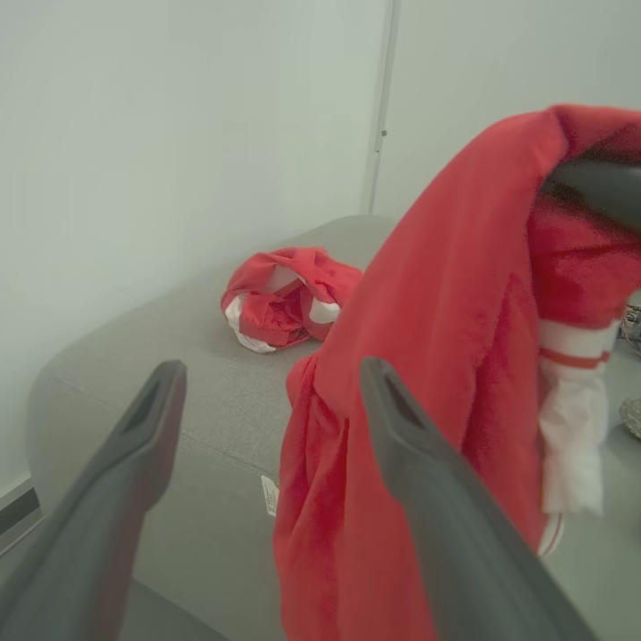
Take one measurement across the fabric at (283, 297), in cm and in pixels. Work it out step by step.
True size ≈ 13.3 cm
Edge pixels: (252, 350), (313, 247)
Apparent size = √((313 - 252)² + (350 - 247)²) = 120 px
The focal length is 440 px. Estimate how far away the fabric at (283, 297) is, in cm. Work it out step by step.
Distance from the camera = focal length × true size / apparent size = 440 × 13.3 / 120 = 48.8 cm
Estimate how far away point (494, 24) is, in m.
1.22
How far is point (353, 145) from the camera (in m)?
1.54
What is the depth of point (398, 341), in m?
0.15
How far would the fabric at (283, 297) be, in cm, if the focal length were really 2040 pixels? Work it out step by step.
Distance from the camera = focal length × true size / apparent size = 2040 × 13.3 / 120 = 226.1 cm
